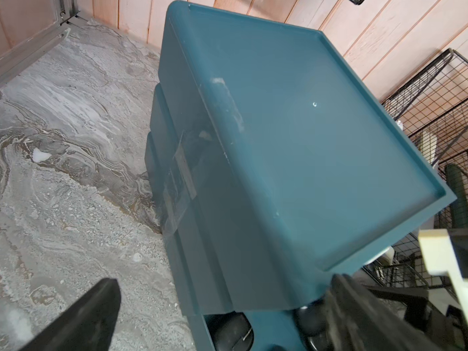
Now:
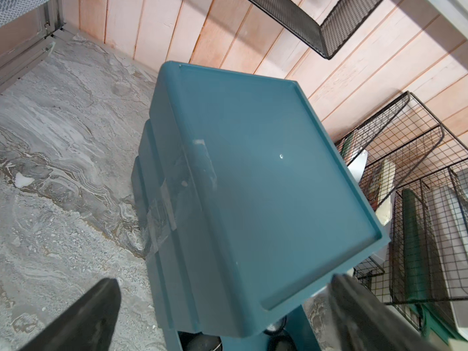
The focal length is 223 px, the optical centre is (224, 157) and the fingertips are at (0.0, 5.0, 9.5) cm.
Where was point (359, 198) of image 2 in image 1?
[411, 153]
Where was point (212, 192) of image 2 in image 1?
[238, 134]
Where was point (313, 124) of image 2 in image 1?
[346, 74]
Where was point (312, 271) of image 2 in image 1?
[370, 230]
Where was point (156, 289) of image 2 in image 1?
[176, 267]
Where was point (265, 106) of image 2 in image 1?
[290, 50]
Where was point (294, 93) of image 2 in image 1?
[321, 43]
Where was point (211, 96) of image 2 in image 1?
[228, 34]
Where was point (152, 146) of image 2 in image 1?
[163, 107]
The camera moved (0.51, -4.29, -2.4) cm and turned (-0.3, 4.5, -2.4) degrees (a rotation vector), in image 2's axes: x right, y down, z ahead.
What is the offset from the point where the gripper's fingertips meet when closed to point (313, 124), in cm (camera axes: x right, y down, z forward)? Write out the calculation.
In image 1: (346, 74)
Lens distortion: small
Without the rotation = (346, 74) rotated by (0.3, -4.5, 2.4) degrees = (328, 81)
Parallax in y = 81 - 124 = -43 px
Pixels from centre = 81 - 157 = -76 px
Depth = (focal length * move down - pixels from centre * move ahead) / parallax = (223 * (-4.29) - (-76) * (-2.4)) / (-43) = (-956.67 - 182.4) / (-43) = -1139.07 / (-43) = 26.5 cm
Right of the camera ≈ 10.6 cm
Down from the camera ≈ -3.7 cm
Offset = (right, down, depth) - fingertips = (10.6, -3.7, 26.5) - (0.0, 5.0, 9.5) = (10.6, -8.7, 17.0) cm
Between the fingers? no
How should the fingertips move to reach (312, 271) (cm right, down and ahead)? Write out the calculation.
In image 1: (370, 230)
Lens distortion: small, but non-square pixels can throw off triangulation
Depth ≈ 16.1 cm
Right of the camera ≈ 6.3 cm
Down from the camera ≈ 7.7 cm
Offset = (right, down, depth) - fingertips = (6.3, 7.7, 16.1) - (0.0, 5.0, 9.5) = (6.3, 2.7, 6.6) cm
Between the fingers? no
